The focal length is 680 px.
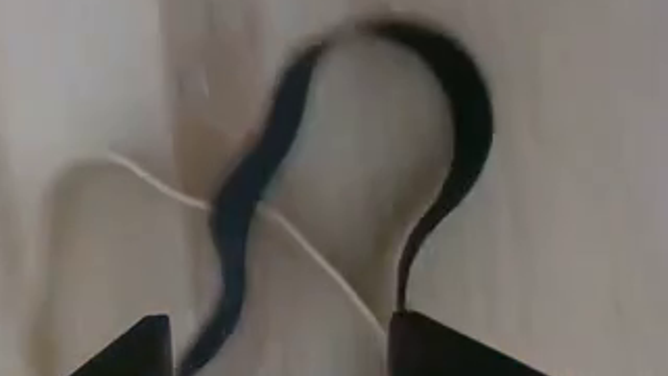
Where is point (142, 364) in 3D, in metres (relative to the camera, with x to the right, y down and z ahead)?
(-0.024, 0.022, 0.081)

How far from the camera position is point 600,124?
19.1cm

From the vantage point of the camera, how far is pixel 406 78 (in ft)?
0.581

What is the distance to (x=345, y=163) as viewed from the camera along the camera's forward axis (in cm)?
17.5

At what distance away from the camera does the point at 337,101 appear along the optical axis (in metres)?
0.173

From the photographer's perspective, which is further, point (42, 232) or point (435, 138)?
point (435, 138)

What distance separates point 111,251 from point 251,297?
0.038m

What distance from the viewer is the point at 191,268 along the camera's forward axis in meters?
0.168

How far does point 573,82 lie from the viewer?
7.40 inches

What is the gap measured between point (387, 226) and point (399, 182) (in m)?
0.012

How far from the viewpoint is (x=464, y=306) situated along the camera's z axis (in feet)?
0.614

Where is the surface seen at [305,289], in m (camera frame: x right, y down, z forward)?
(-0.008, 0.026, 0.176)

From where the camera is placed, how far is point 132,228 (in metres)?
0.164

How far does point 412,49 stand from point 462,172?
0.112ft

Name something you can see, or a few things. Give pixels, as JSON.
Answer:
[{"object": "black band", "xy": [345, 209]}]

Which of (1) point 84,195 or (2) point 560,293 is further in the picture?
(2) point 560,293

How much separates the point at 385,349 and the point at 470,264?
0.032m

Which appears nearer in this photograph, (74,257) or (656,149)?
(74,257)
